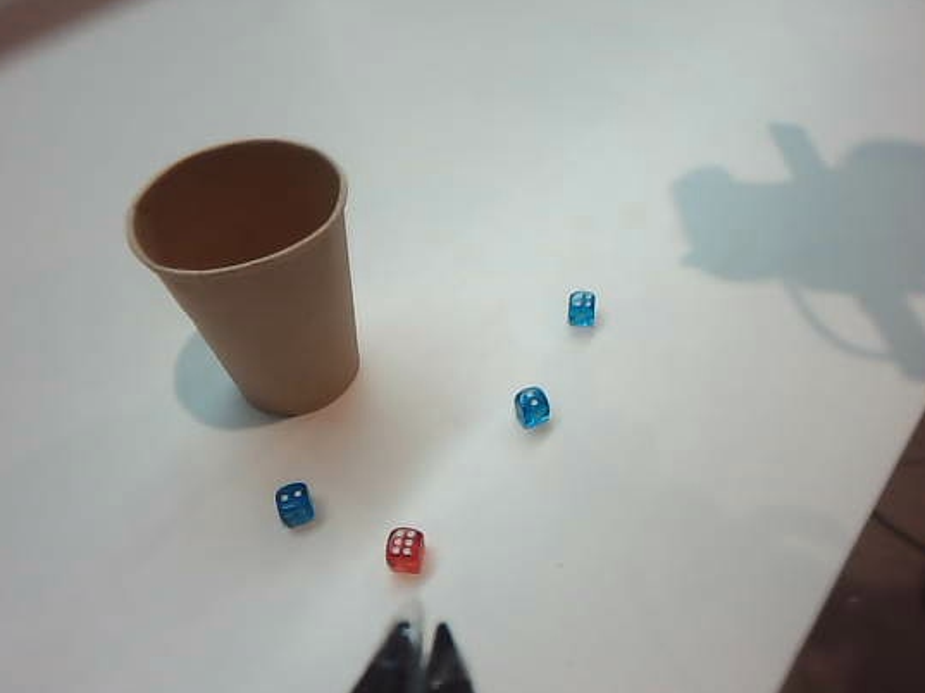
Would a 15 inches advance of the TCP along its approach vector fall short of the blue die at (295, 504)? Reply YES or NO.
NO.

How far in the gripper's pointing direction does the cup at (236, 226) lie beyond the fingertips? I need it in inches.
9.2 inches.

Could you estimate how far the red die at (405, 542) is from the fingertips of the gripper? I need it in inches.
7.3 inches.

